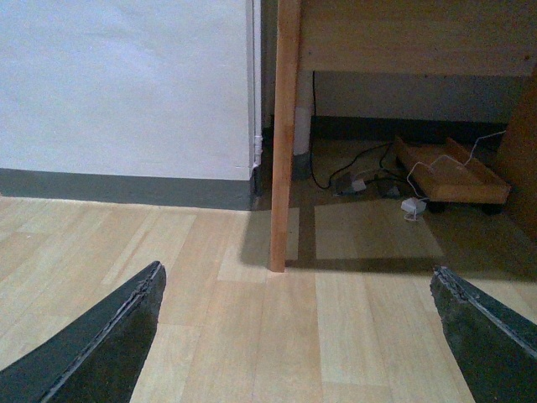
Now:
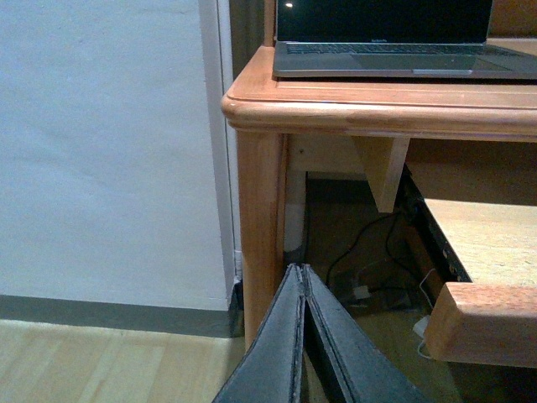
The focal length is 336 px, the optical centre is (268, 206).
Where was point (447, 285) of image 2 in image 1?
moved
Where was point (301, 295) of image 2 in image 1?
on the gripper
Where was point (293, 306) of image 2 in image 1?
on the gripper
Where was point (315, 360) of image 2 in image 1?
on the gripper
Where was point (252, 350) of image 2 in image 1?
on the gripper
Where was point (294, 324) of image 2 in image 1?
on the gripper
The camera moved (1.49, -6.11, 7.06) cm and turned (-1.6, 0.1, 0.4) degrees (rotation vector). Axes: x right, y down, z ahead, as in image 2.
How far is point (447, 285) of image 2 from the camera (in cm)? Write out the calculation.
In image 1: it moved, so can't triangulate
Depth ≈ 18.0 cm
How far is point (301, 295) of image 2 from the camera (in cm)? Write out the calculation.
In image 1: it moves with the camera, so can't triangulate
Depth ≈ 8.3 cm
